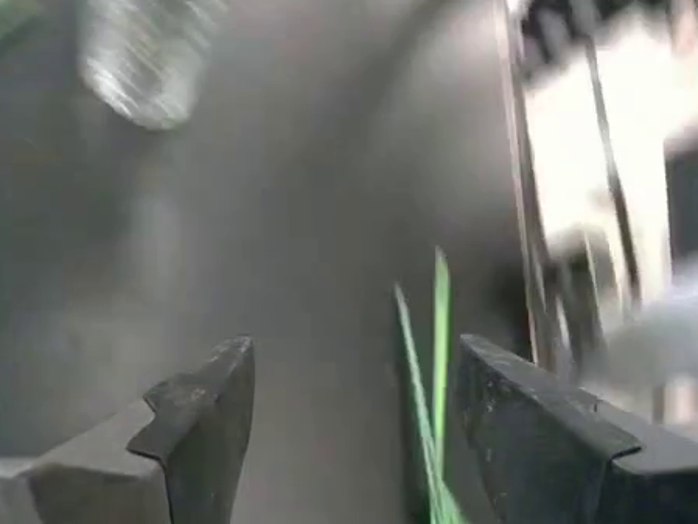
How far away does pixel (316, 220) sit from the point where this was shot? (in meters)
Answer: ~0.330 m
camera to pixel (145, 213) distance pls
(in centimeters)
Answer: ~27.1 cm
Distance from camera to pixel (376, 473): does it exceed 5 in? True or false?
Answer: true
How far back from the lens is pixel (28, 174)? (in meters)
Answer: ~0.245 m
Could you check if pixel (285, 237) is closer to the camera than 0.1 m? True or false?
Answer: false
